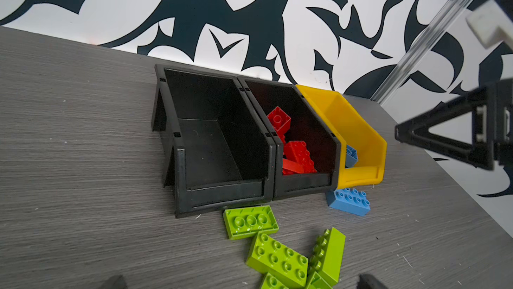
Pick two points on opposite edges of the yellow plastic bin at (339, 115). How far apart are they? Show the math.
Actual size ≈ 18.9 cm
Edges: (332, 90), (369, 184)
Apparent size = √((369 − 332)² + (184 − 90)²) = 101 px
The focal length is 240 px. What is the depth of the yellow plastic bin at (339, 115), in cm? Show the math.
Distance = focal length × actual size / apparent size = 240 × 18.9 / 101 = 44.9 cm
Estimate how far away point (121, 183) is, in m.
0.271
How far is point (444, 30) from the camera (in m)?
0.656
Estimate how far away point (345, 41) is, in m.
0.640
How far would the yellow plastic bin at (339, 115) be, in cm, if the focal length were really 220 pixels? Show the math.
Distance = focal length × actual size / apparent size = 220 × 18.9 / 101 = 41.2 cm
